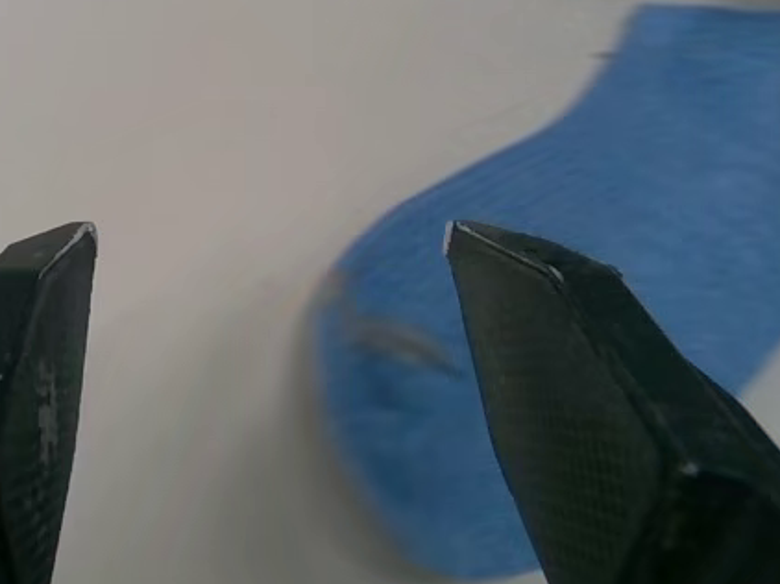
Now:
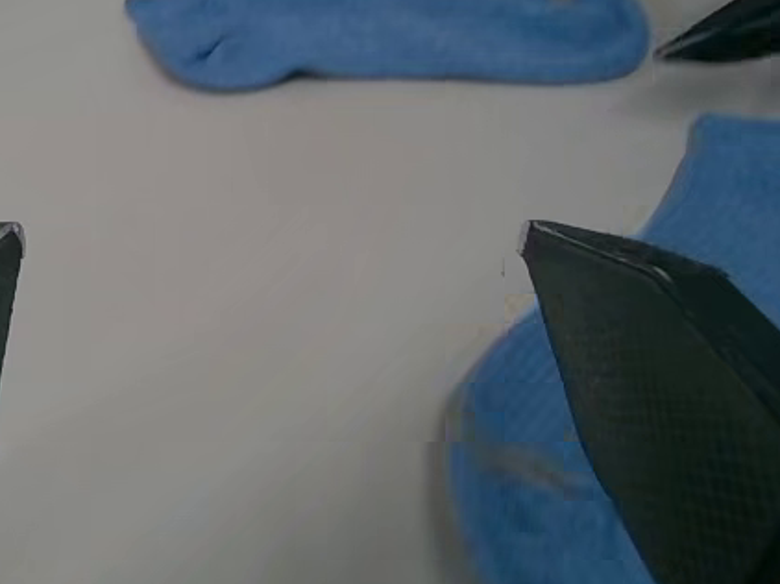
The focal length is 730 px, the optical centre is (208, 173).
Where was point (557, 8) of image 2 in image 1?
out of view
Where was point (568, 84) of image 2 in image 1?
out of view
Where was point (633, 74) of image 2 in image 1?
out of view
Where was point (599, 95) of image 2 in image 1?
out of view
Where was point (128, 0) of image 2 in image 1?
out of view
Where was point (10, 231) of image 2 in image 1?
on the gripper
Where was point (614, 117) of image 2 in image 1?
out of view
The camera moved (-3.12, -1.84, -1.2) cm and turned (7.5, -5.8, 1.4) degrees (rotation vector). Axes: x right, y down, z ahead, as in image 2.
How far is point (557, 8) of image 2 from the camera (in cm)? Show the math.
In image 1: out of view, so can't triangulate
Depth: about 30.7 cm
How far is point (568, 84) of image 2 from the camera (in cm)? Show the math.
In image 1: out of view, so can't triangulate
Depth: about 28.5 cm
